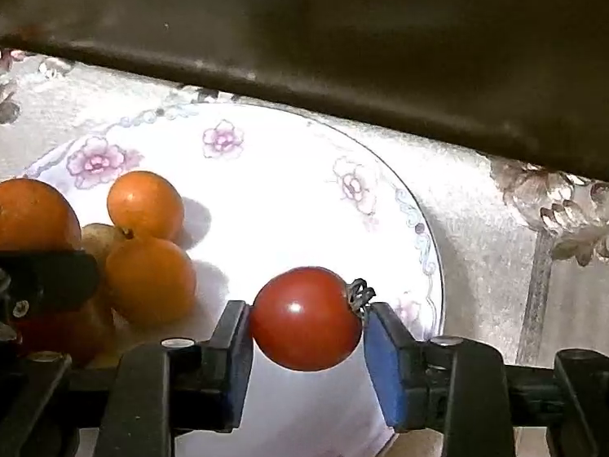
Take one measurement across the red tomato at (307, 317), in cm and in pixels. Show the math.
True span ~ 2.5 cm
Edges: (292, 370), (323, 267)
Span in the image = sqrt((323 - 292)**2 + (370 - 267)**2) = 108 px
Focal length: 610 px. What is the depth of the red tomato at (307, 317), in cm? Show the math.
Distance from the camera = focal length * true span / span in the image = 610 * 2.5 / 108 = 14.1 cm
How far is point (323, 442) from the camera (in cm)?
16.9
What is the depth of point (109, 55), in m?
0.321
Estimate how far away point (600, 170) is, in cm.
25.0
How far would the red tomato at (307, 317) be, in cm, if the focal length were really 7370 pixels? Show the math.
Distance from the camera = focal length * true span / span in the image = 7370 * 2.5 / 108 = 170.6 cm
